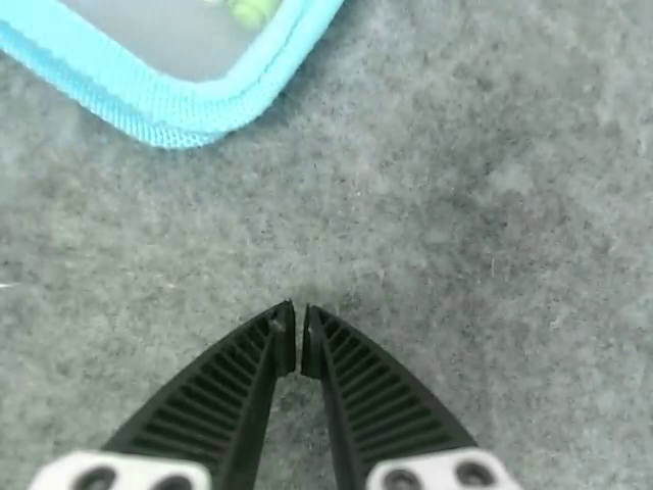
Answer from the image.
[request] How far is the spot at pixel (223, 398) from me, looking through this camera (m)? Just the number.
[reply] 0.093
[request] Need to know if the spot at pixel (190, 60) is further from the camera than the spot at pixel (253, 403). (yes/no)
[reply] Yes
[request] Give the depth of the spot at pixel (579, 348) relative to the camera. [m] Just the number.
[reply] 0.153
